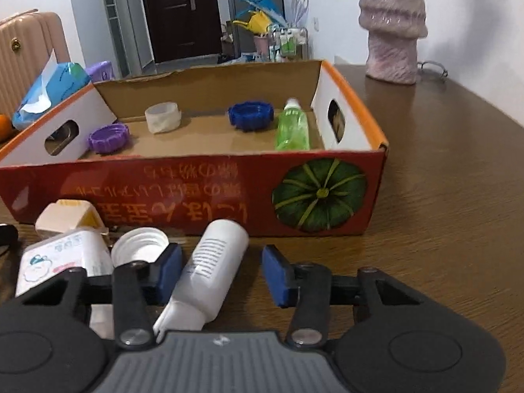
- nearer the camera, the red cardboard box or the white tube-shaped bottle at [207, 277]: The white tube-shaped bottle
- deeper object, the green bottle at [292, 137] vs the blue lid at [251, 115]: The blue lid
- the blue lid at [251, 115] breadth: 5 cm
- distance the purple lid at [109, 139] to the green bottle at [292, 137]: 21 cm
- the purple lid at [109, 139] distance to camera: 32 cm
